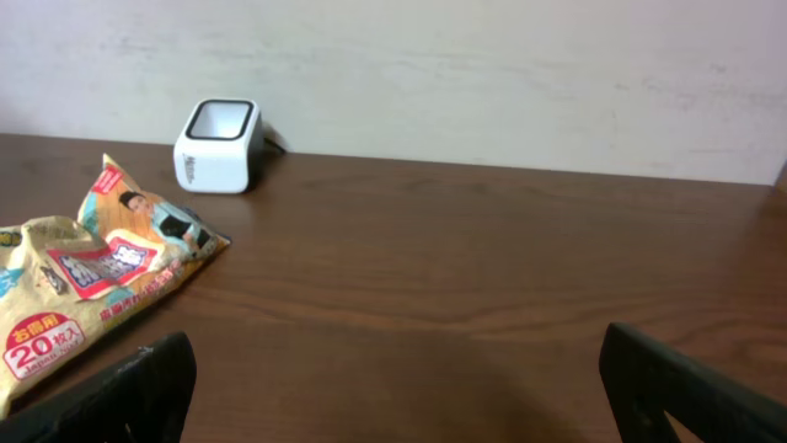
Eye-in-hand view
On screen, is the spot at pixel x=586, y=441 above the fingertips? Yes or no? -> No.
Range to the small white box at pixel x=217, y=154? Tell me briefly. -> Looks like 0.462 m.
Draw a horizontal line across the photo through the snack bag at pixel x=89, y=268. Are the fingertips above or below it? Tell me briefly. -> In the photo, the fingertips are below the snack bag at pixel x=89, y=268.
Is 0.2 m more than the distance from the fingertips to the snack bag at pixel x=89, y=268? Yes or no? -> no
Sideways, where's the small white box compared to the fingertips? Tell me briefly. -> Maybe 0.204 m left.
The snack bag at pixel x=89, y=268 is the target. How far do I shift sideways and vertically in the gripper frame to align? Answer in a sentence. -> Shift 0.229 m left and 0.087 m down.
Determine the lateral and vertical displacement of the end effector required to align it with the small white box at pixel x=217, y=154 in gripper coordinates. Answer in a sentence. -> Move 0.204 m left and 0.052 m down.
